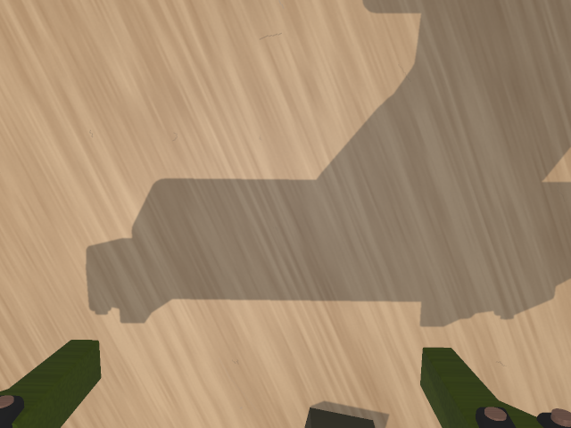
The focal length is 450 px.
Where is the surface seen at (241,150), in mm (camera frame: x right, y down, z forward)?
(-16, -23, 161)

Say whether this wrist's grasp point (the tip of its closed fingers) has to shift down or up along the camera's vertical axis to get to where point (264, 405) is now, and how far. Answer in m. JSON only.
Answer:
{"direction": "down", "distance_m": 0.030}

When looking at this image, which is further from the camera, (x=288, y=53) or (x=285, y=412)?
(x=285, y=412)

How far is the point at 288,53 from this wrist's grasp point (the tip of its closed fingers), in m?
0.103

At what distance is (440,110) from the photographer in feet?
0.518

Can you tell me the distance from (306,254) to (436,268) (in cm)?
4.9

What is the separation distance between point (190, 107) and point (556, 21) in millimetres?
128

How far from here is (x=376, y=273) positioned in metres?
0.170

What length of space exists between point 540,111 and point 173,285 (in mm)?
147

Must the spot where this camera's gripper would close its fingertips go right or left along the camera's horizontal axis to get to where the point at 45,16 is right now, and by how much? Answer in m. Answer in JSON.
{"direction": "left", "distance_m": 0.073}

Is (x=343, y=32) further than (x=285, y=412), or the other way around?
(x=285, y=412)

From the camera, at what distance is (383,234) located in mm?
167

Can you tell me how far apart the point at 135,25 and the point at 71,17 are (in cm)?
2.1

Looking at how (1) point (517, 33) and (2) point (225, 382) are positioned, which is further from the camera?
(2) point (225, 382)

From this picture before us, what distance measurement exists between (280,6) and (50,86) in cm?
8.4

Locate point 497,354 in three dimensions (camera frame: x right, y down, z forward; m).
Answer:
(0.083, 0.055, 0.176)

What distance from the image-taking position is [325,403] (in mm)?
181

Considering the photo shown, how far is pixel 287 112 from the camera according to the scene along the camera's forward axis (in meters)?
0.158

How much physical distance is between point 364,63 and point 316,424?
134 millimetres

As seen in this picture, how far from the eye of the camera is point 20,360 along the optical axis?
0.178m

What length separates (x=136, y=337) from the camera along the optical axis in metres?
0.175

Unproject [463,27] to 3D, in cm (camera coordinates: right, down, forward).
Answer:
(6.0, -6.3, 15.2)

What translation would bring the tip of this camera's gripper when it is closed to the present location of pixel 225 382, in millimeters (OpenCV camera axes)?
(-16, 20, 37)

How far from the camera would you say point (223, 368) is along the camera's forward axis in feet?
0.584

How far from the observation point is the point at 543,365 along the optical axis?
177 mm
